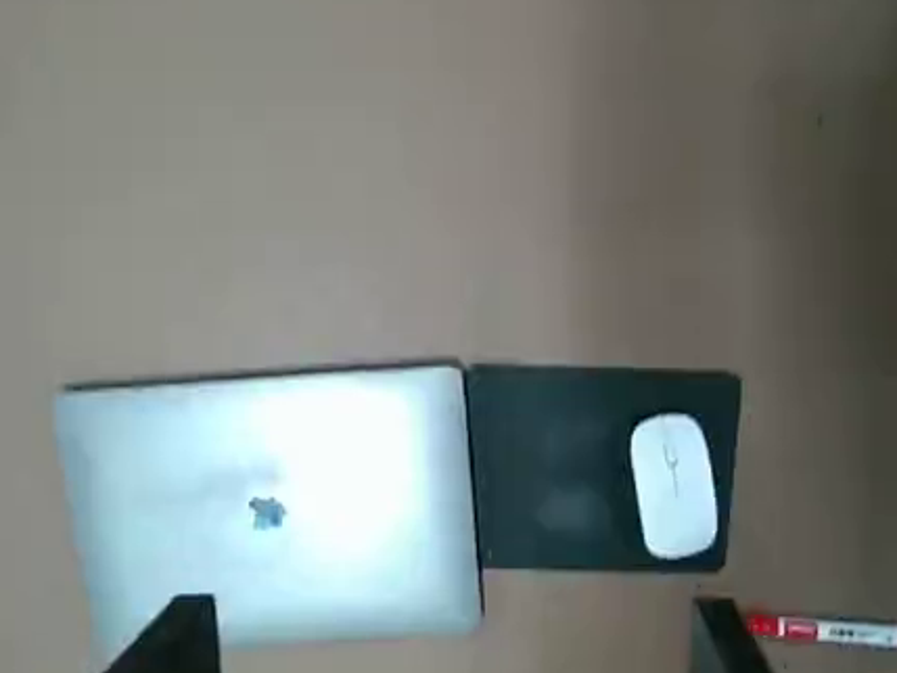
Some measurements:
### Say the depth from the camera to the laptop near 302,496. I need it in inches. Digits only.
24.2

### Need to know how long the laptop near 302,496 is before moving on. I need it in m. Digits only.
0.305

